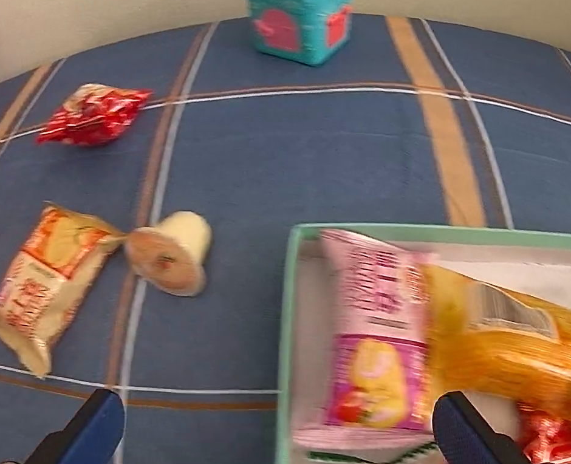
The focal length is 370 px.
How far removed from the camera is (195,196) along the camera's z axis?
236 mm

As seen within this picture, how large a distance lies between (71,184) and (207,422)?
20.5cm

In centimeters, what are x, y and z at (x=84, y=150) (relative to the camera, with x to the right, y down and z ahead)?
(-16.4, -7.2, 27.2)

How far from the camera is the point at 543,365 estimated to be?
0.126 meters

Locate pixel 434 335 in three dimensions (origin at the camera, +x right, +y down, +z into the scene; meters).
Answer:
(0.066, 0.044, 0.151)

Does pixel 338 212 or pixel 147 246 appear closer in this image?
pixel 147 246

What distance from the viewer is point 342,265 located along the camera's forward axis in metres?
0.171

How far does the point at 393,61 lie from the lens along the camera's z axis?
30.8 cm

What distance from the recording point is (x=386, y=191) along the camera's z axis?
22.9cm

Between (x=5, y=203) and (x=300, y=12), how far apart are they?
0.954ft

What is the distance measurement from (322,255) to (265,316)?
1.74 inches

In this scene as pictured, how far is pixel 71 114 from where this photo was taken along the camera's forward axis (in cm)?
24.4

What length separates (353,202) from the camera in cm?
22.6

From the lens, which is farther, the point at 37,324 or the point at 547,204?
the point at 547,204

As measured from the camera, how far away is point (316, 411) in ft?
0.486

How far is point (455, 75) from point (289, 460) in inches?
12.85

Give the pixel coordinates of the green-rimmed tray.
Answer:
(290, 341)
